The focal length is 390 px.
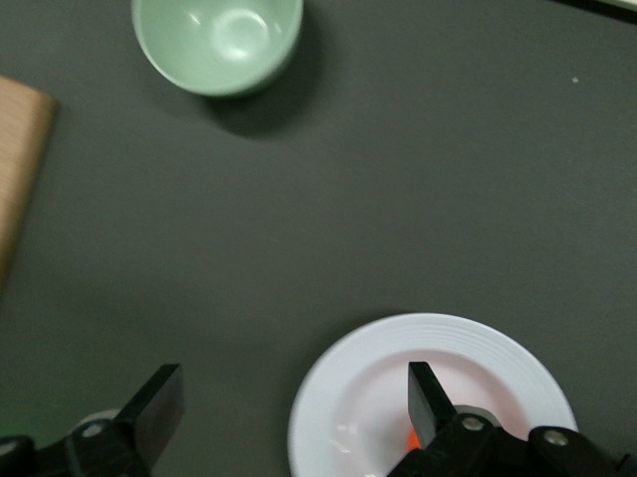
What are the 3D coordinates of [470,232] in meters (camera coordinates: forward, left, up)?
(0.328, -0.127, 0.009)

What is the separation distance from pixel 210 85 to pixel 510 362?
33.4 centimetres

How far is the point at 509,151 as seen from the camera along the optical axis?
322 millimetres

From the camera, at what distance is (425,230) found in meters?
0.333

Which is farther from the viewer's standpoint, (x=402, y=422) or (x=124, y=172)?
(x=124, y=172)

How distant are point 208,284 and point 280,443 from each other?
16.3cm

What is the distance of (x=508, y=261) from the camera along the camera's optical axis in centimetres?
32.4

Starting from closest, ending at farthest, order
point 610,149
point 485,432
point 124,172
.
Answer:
point 485,432, point 610,149, point 124,172

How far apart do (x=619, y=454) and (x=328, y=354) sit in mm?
252

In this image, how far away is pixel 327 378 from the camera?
32.0cm

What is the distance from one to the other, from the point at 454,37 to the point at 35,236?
1.440 feet

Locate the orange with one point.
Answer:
(412, 437)

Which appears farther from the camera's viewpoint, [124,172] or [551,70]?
[124,172]

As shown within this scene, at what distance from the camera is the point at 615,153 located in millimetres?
311

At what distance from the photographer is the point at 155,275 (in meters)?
0.368

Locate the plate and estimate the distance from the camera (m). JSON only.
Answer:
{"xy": [378, 397], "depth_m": 0.335}

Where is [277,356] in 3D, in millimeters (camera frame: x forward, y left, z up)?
(355, 41, -105)

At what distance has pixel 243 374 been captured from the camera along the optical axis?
1.178ft

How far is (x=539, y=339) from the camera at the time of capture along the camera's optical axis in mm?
322
